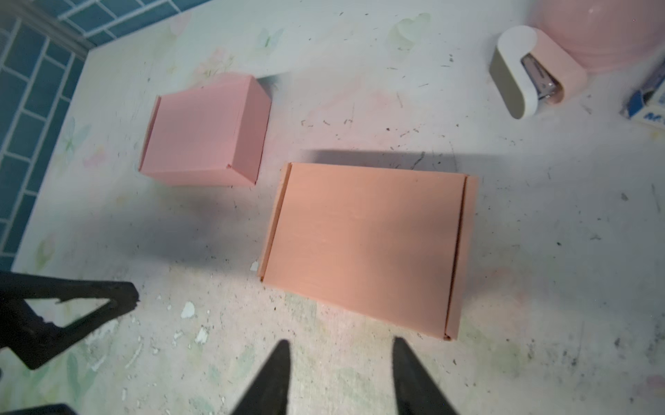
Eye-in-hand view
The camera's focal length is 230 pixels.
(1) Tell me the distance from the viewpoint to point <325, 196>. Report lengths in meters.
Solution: The camera is separated from point <325, 196> by 0.197 m.
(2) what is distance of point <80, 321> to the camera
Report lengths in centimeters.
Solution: From the lens, point <80, 321> is about 16.2 cm away.
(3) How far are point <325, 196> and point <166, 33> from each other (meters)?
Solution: Point <166, 33> lies at a distance from point <325, 196> of about 0.487 m.
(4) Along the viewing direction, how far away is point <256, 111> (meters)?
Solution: From the lens, point <256, 111> is about 0.268 m away.
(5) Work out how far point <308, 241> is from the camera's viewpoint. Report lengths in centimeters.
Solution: Point <308, 241> has a depth from the camera of 19.3 cm.
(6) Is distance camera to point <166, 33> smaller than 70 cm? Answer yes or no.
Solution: Yes.
